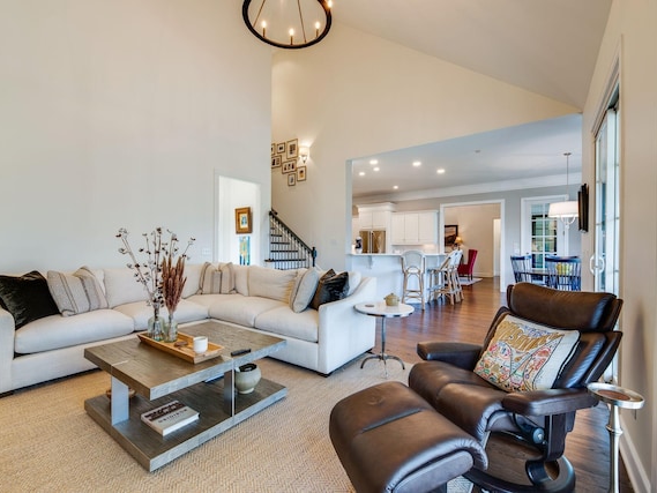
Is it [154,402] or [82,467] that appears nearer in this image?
[82,467]

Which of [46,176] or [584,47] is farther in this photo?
[46,176]

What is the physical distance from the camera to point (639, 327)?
1.65m

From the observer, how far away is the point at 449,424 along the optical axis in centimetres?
135

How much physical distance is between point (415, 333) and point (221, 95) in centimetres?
499

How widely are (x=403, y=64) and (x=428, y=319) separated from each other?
13.8 ft

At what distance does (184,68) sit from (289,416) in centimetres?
526

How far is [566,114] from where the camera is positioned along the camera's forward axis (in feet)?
13.1

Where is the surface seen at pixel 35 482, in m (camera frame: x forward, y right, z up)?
(1.58, -1.47, -1.18)

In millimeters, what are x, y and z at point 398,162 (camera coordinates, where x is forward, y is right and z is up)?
(6425, 1408, 1695)

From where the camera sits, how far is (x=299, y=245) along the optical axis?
6.79 m

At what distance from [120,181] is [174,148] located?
0.98 meters

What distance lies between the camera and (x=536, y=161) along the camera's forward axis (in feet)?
21.0

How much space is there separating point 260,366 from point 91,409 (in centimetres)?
132

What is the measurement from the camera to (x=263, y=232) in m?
6.24

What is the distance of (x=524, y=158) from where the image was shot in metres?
6.23

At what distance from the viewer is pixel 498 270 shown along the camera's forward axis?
11.8 meters

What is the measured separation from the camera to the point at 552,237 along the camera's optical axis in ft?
25.2

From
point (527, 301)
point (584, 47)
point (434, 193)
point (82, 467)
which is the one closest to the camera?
point (82, 467)

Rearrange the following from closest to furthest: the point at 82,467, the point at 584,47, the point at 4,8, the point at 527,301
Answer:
the point at 82,467, the point at 527,301, the point at 584,47, the point at 4,8

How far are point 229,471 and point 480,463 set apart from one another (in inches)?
48.7

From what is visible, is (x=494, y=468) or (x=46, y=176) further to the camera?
(x=46, y=176)

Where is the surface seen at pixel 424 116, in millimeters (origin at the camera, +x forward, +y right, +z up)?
(5121, 1528, 2090)
